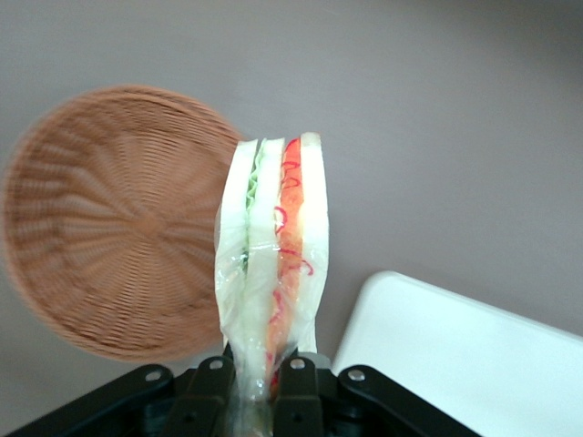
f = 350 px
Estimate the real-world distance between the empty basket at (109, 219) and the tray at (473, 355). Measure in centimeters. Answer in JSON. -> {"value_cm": 47.7}
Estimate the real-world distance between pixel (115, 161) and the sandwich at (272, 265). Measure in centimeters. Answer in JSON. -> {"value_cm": 33.9}
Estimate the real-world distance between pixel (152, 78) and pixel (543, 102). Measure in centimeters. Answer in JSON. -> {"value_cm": 46.7}
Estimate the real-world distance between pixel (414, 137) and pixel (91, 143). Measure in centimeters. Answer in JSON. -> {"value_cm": 37.5}
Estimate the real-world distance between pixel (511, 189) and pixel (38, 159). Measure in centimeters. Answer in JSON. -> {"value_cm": 54.4}
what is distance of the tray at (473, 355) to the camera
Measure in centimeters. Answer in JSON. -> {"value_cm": 44.8}
